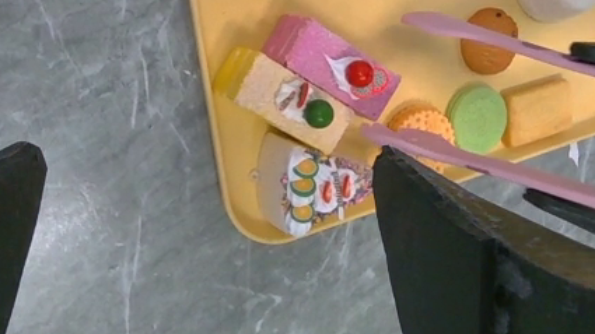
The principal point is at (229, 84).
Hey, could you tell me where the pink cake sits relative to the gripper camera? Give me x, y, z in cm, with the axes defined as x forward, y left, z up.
[30.1, -3.7, 2.0]
